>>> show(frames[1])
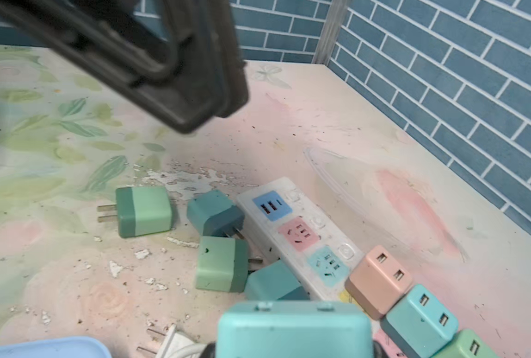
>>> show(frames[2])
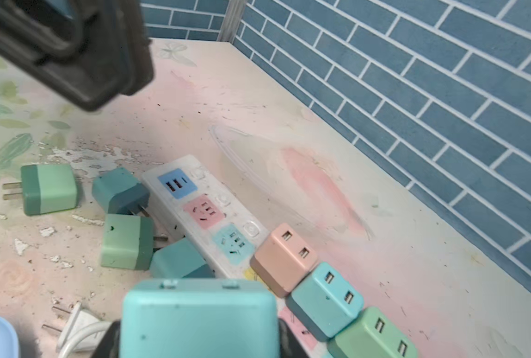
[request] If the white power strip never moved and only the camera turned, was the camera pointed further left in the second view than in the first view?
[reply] no
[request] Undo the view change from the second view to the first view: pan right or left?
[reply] right
